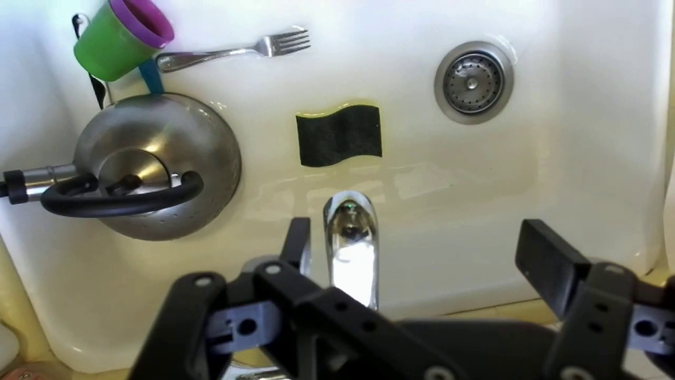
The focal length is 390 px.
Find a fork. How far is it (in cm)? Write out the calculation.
Pixel: (282, 44)
Opposite edges: (157, 65), (309, 39)
Size in the image = sqrt((309 - 157)^2 + (65 - 39)^2) = 154 px
Physical size ≈ 20.7 cm
Depth = focal length * physical size / size in the image = 390 * 20.7 / 154 = 52.4 cm
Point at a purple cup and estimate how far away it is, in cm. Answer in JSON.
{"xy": [153, 25], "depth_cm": 49.6}
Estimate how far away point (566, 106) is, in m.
0.52
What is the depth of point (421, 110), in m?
0.55
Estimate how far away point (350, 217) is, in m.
0.20
